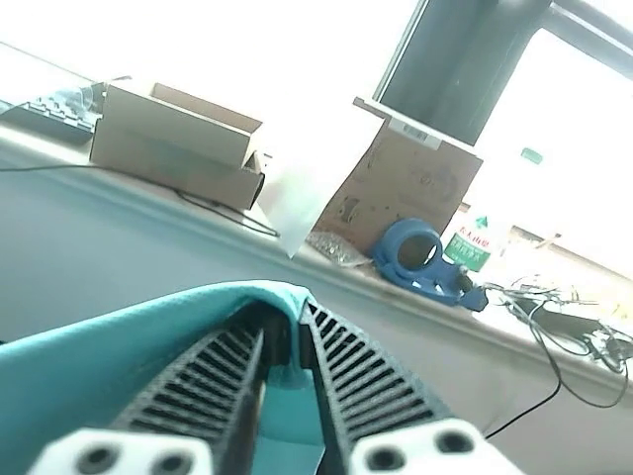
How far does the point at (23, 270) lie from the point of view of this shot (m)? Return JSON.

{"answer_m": 0.493}

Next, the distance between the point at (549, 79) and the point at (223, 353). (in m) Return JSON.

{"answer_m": 1.001}

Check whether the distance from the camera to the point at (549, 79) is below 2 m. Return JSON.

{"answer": true}

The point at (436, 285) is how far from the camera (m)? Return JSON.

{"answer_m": 0.596}

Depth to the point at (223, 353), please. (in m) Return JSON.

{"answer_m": 0.104}

